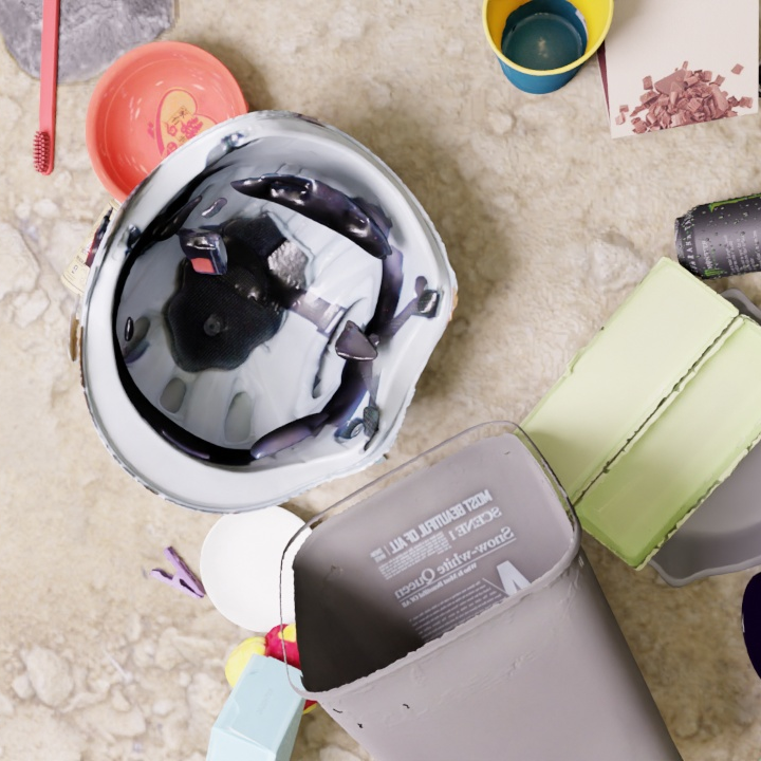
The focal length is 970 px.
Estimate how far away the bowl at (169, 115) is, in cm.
74.7
